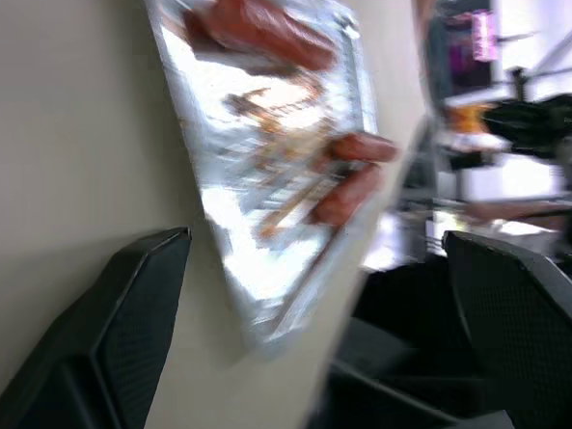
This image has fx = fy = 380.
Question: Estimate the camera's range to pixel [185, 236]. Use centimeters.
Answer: 9.4

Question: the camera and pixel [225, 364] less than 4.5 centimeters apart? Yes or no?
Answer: No.

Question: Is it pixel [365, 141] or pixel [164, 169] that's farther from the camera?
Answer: pixel [365, 141]

